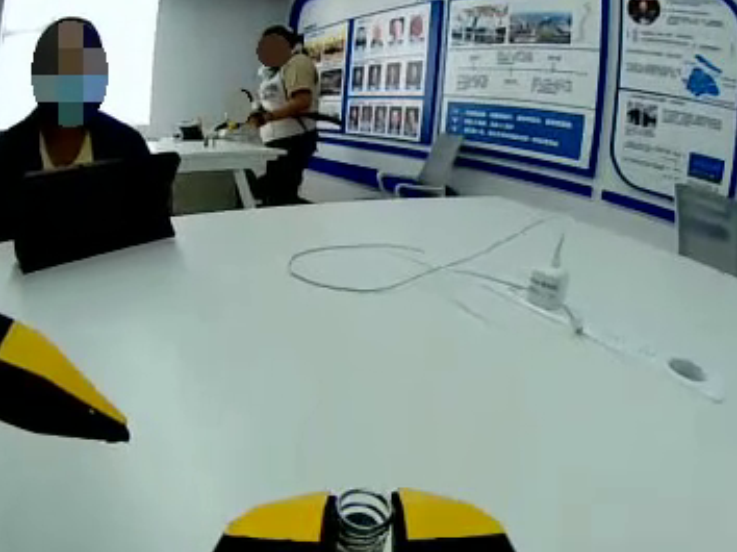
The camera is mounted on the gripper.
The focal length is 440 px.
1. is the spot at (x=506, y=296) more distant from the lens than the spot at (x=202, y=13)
nope
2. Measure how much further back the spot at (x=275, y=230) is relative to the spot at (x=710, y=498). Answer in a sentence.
The spot at (x=275, y=230) sits deeper in the scene than the spot at (x=710, y=498), by 46.9 centimetres.
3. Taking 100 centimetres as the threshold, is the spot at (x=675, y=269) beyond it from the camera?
nope
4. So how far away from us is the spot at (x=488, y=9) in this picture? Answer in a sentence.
The scene depth at the spot at (x=488, y=9) is 230.3 centimetres.
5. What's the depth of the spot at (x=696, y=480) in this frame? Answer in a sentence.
The depth of the spot at (x=696, y=480) is 19.0 centimetres.
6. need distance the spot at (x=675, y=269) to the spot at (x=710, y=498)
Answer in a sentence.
A string stretched from the spot at (x=675, y=269) to the spot at (x=710, y=498) would measure 62.7 centimetres.
